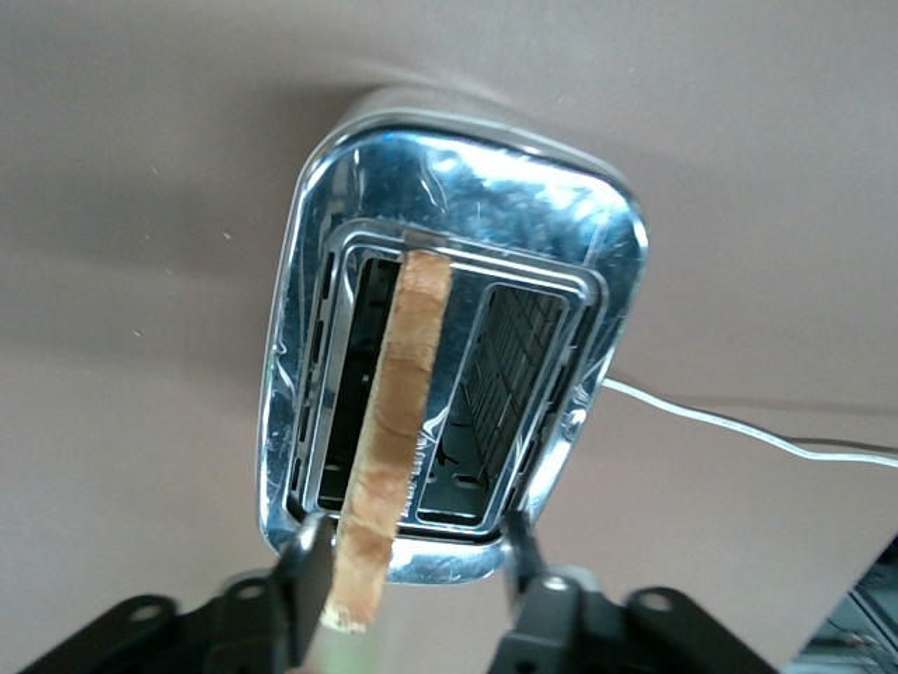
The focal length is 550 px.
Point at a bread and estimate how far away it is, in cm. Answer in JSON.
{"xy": [394, 413], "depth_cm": 18.9}
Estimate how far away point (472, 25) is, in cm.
33.5
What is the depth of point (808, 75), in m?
0.37
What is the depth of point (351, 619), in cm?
18.3
